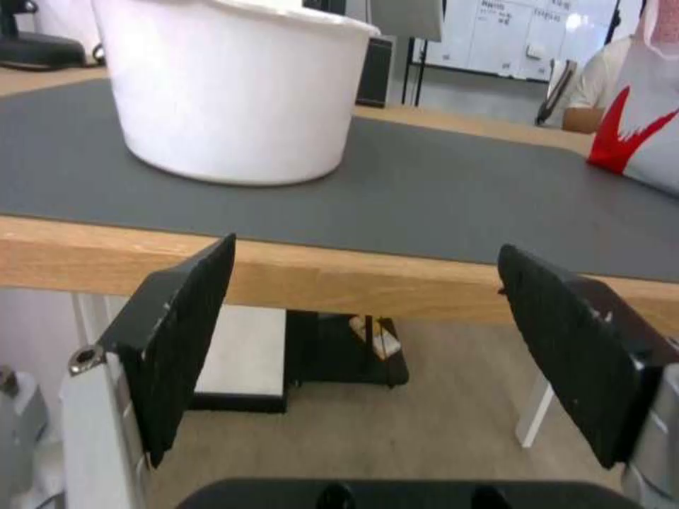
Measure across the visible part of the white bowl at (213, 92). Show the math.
True span ≈ 18.3 cm
Edge pixels: (113, 92), (356, 92)
Span in the image = 356 − 113 = 243 px
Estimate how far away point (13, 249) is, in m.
0.19
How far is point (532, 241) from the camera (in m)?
0.26
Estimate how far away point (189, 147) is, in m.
0.24
